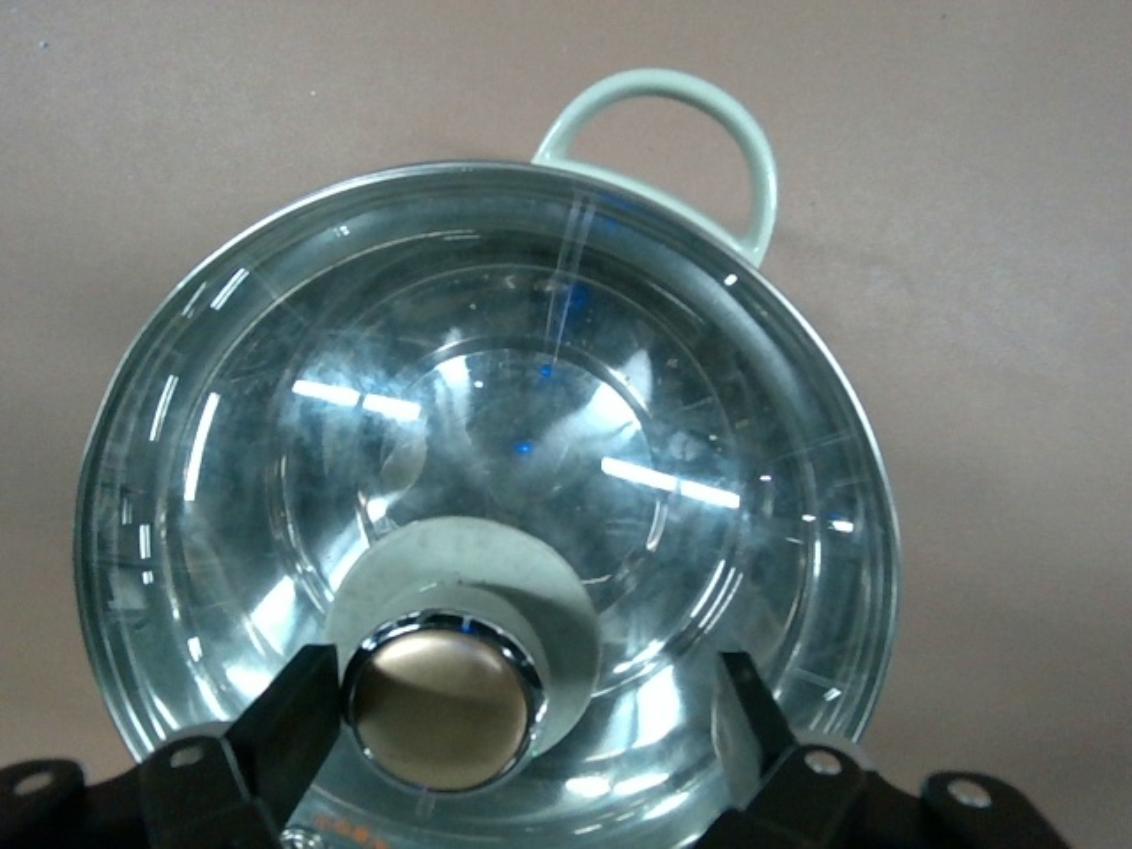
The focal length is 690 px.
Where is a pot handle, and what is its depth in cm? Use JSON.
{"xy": [690, 89], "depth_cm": 18.3}
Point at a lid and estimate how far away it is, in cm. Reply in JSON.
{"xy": [513, 349], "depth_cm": 26.2}
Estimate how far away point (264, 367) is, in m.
0.22
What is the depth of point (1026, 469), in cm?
32.5
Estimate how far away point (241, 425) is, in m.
0.22
